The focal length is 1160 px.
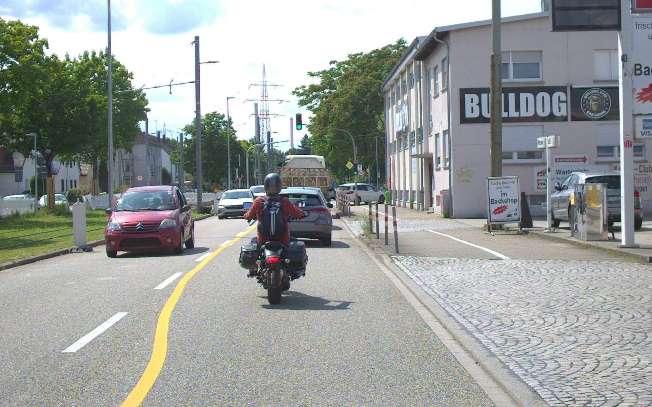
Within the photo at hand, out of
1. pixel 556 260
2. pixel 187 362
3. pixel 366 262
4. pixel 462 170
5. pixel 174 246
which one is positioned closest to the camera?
pixel 187 362

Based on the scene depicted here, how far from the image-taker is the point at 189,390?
8.71 meters

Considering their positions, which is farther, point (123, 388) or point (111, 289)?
point (111, 289)

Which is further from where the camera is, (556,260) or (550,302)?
(556,260)

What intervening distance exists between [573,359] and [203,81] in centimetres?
5784

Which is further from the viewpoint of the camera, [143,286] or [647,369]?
[143,286]

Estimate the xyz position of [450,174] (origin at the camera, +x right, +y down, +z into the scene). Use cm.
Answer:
(552, -107, 5078)

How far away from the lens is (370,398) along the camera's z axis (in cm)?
843

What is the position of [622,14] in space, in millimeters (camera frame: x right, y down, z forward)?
(5605, -3461, 21864)

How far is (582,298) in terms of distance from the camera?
1444 centimetres

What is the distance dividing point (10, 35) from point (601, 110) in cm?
2837

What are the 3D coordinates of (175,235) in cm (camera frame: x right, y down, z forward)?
(-322, 77, 2514)

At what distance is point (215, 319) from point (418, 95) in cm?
5234

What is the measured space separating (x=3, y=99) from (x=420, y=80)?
22.5m

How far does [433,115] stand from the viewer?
55840 millimetres

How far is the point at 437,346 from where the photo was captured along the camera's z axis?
36.7 feet

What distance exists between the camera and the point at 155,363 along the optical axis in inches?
392

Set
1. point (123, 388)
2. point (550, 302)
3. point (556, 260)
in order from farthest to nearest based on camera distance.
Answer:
point (556, 260), point (550, 302), point (123, 388)

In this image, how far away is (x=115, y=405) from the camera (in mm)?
8066

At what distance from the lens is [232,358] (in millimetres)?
10108

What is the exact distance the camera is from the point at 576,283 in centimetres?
1636

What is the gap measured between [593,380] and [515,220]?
22.3 metres

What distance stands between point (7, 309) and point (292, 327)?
4041mm
